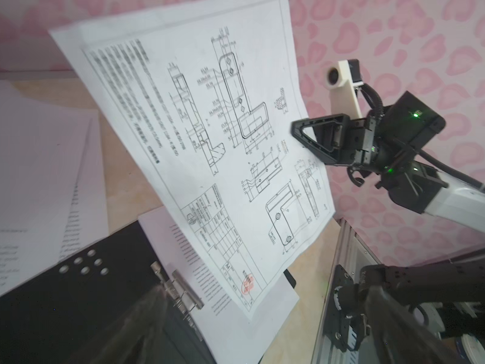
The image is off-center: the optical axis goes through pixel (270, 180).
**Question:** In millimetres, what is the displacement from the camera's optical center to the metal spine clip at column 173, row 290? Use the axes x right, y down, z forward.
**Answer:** (-144, 159, 320)

